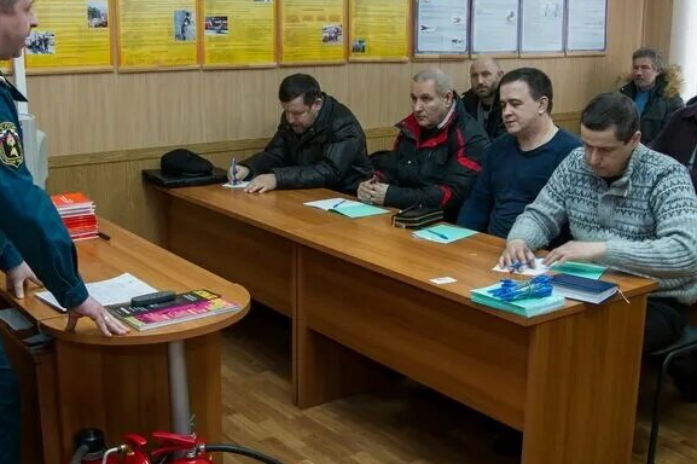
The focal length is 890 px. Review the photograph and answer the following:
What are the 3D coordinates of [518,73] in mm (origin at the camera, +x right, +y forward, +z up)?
(629, 3279, 587)

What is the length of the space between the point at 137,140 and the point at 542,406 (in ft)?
8.36

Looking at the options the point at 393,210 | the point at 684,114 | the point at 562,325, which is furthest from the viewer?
the point at 684,114

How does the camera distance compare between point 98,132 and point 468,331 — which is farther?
point 98,132

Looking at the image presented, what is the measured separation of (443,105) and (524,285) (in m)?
1.44

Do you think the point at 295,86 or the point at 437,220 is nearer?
the point at 437,220

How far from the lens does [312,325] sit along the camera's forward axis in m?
3.44

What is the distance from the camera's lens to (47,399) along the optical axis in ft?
8.03

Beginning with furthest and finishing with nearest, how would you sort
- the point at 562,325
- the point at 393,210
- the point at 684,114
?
1. the point at 684,114
2. the point at 393,210
3. the point at 562,325

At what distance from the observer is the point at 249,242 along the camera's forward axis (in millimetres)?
3858

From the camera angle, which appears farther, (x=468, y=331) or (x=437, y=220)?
(x=437, y=220)

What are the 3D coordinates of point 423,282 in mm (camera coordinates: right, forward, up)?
(225, 2660, -150)

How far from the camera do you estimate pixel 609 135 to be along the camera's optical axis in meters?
2.78

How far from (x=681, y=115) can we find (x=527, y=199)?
146 centimetres

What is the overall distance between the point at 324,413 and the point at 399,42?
238 cm

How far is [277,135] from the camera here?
14.6ft

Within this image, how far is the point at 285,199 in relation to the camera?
394 cm

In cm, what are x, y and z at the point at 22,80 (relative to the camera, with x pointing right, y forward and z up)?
(-142, 386, 66)

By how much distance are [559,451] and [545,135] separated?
127cm

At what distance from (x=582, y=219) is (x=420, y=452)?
1.00 meters

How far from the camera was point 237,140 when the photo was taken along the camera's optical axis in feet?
15.0

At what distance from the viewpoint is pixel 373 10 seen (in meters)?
4.88

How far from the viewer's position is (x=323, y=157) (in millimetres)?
4312
